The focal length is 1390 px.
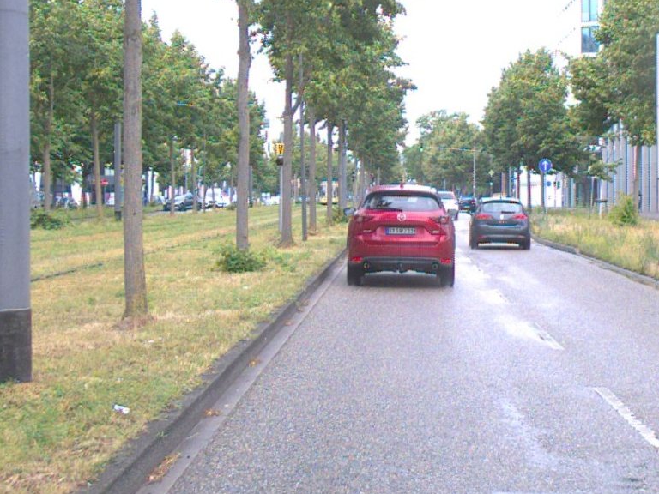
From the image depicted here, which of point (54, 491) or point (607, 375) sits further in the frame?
point (607, 375)

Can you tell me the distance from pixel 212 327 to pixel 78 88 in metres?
43.6

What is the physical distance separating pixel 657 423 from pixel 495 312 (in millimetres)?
8919

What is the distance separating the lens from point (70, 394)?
9.59 meters

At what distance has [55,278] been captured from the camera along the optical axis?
23476 mm

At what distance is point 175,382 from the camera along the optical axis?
9.83 m

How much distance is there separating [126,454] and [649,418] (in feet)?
13.1

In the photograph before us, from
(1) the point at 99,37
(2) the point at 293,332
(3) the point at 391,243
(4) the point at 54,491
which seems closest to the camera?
(4) the point at 54,491

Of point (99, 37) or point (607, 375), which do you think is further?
point (99, 37)

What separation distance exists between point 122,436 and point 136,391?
1.68 meters

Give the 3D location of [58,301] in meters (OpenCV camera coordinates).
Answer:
(-3.57, 0.68, 18.70)

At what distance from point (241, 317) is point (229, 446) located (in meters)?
6.29

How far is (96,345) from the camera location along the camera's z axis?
12.7 metres

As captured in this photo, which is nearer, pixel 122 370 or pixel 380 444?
pixel 380 444

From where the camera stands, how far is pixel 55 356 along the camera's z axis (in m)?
11.9

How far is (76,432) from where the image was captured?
319 inches

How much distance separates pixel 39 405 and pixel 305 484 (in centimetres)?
236

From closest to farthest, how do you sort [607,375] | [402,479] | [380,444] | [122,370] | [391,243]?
1. [402,479]
2. [380,444]
3. [122,370]
4. [607,375]
5. [391,243]

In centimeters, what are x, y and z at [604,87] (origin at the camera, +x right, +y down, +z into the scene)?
(1066, -590, 5303)

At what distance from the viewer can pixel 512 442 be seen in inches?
341

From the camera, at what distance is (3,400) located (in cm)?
935

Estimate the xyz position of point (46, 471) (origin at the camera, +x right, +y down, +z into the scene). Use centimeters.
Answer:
(-136, 103, 684)

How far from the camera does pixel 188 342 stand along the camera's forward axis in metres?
12.5
